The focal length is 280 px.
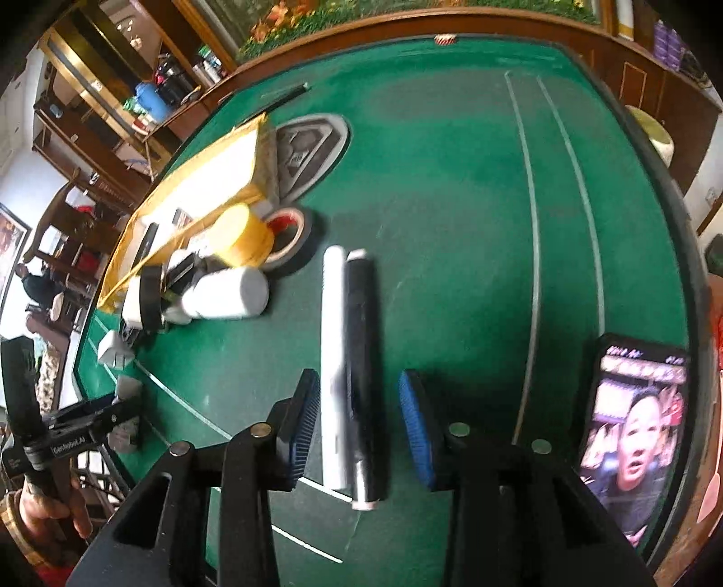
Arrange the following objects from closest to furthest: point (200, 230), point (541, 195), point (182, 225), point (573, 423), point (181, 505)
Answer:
point (181, 505) < point (573, 423) < point (541, 195) < point (200, 230) < point (182, 225)

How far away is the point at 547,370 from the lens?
117mm

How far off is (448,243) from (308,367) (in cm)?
11.5

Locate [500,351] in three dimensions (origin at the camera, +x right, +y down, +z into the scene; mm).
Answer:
(73, 25, 131)

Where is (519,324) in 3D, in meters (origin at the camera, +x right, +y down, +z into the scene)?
(0.086, 0.011, 0.132)

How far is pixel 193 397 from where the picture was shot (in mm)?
186

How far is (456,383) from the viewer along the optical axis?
0.435 feet

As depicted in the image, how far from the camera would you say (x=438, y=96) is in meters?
0.236

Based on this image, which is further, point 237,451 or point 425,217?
point 425,217

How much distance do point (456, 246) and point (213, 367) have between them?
0.195 metres

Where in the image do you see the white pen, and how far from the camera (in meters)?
(335, 361), 0.137 meters

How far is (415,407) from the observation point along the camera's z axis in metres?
0.087

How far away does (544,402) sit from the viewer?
0.112m

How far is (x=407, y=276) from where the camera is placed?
6.50 inches

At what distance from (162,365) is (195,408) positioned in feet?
0.240

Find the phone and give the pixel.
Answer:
(635, 434)

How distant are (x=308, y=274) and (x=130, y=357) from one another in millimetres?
245

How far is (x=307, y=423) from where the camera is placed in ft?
0.282

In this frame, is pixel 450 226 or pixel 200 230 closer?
pixel 450 226
